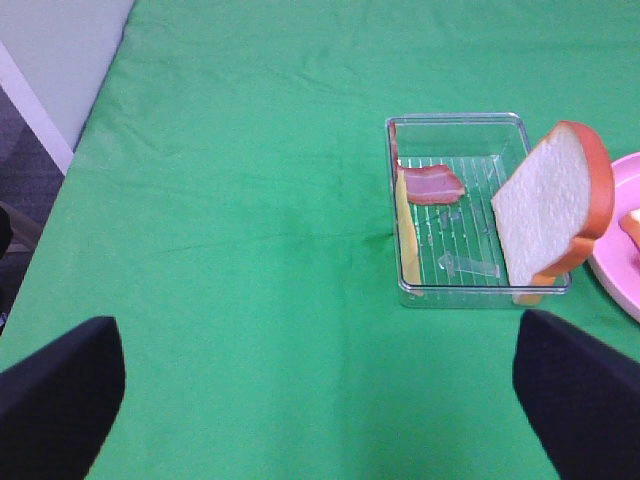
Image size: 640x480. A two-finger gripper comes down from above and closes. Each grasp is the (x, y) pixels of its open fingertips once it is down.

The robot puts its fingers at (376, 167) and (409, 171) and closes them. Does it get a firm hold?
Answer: Yes

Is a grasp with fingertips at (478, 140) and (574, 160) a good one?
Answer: No

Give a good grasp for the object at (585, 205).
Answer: [[367, 195], [427, 193]]

